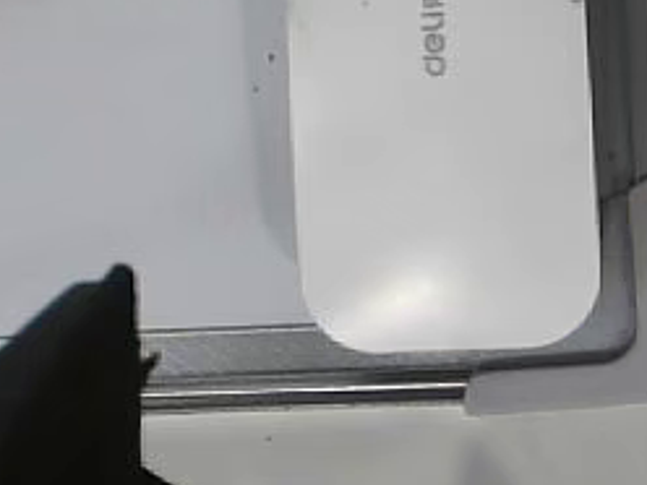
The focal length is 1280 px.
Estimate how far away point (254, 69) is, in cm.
30.5
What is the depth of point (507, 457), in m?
0.299
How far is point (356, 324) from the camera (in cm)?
26.6
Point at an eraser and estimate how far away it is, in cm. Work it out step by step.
Position in the image: (439, 116)
Edge pixels: (288, 39), (585, 24)
Size in the image = sqrt((585 - 288)^2 + (39 - 24)^2) = 297 px
Actual size ≈ 6.2 cm
Depth = focal length * actual size / size in the image = 1280 * 6.2 / 297 = 26.7 cm
